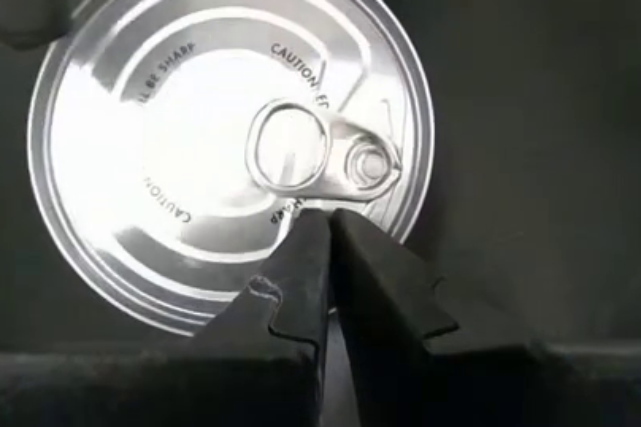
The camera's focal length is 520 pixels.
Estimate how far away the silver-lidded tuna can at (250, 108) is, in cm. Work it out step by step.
Actual size ≈ 9.9 cm
Endpoints: (40, 202), (407, 38)
Size in the image = √((407 − 40)² + (202 − 38)²) = 402 px
Distance = focal length × actual size ÷ size in the image = 520 × 9.9 ÷ 402 = 12.8 cm
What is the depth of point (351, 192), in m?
0.118
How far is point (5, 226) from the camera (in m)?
0.148
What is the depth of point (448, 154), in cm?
12.3
